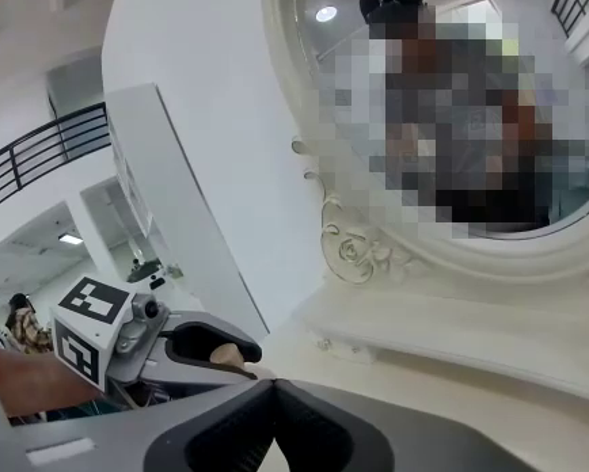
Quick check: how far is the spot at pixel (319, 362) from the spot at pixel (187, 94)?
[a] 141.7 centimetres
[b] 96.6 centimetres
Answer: [b] 96.6 centimetres
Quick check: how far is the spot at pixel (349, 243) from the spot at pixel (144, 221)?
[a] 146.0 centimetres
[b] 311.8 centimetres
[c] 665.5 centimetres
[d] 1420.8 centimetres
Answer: [a] 146.0 centimetres
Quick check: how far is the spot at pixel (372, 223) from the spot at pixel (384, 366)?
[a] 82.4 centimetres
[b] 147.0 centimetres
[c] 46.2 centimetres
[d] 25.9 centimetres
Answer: [d] 25.9 centimetres
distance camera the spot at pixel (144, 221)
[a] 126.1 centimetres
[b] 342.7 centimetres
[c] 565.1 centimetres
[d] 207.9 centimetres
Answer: [a] 126.1 centimetres
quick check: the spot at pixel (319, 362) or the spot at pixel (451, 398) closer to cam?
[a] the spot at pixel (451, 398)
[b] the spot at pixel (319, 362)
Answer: [a] the spot at pixel (451, 398)
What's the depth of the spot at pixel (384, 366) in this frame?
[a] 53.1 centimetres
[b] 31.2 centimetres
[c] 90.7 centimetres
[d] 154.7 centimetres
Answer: [b] 31.2 centimetres
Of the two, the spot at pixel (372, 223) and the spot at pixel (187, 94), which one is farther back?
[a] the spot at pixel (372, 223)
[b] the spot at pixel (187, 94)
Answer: [b] the spot at pixel (187, 94)
